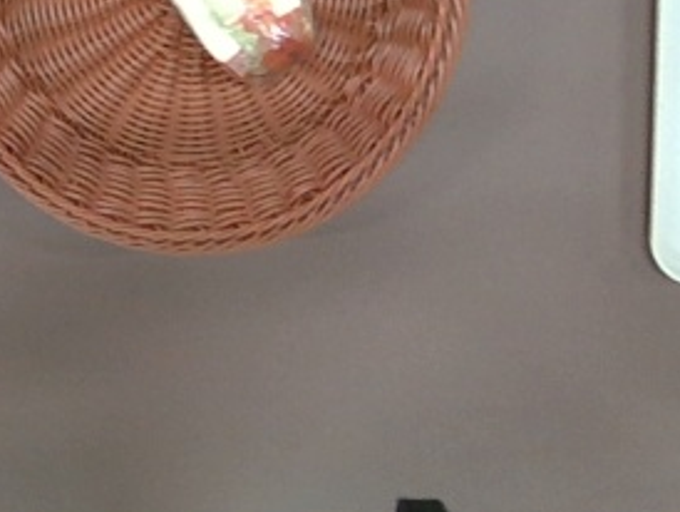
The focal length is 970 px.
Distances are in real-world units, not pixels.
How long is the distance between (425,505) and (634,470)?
0.593 metres

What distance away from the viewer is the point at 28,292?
598mm

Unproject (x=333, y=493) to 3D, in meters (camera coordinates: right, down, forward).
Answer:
(-0.006, 0.163, 0.678)

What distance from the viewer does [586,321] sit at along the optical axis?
0.656 meters

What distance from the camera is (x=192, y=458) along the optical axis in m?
0.655

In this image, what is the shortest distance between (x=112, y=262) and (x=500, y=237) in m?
0.245

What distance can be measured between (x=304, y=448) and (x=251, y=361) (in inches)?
2.92

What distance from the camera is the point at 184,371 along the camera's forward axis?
2.072 feet

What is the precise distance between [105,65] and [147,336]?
0.181 m

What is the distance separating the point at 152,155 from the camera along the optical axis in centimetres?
56.5

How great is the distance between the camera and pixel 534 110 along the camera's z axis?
0.602 metres

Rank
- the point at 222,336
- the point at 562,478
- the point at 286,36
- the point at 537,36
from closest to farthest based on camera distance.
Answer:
the point at 286,36, the point at 537,36, the point at 222,336, the point at 562,478

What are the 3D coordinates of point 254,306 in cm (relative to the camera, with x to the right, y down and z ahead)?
(-5.6, 3.3, 62.2)

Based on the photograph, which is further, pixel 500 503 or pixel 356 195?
pixel 500 503

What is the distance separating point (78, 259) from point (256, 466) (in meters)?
0.189

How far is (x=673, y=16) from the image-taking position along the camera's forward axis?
1.940 feet

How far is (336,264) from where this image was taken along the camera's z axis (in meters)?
0.619

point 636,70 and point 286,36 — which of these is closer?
point 286,36

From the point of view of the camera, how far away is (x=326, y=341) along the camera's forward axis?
637 millimetres

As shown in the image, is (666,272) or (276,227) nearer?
(276,227)

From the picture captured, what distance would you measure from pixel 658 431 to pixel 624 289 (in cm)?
10.9

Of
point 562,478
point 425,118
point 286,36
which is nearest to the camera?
point 286,36

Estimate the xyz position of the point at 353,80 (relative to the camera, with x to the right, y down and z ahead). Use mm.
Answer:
(7, -102, 563)
